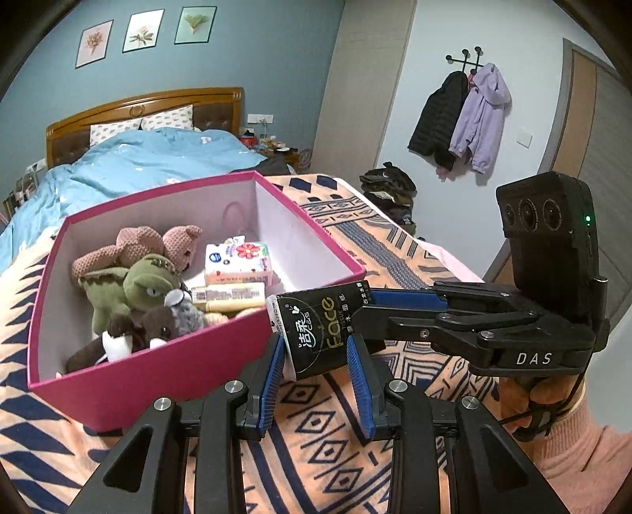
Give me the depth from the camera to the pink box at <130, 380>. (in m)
0.113 m
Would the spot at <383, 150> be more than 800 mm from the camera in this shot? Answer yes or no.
Yes
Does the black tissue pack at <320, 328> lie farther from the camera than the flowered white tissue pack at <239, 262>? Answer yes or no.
No
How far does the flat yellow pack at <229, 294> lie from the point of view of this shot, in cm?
22.0 cm
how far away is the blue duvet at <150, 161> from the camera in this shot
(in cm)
89.8 cm
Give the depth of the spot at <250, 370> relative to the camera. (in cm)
9.0 cm
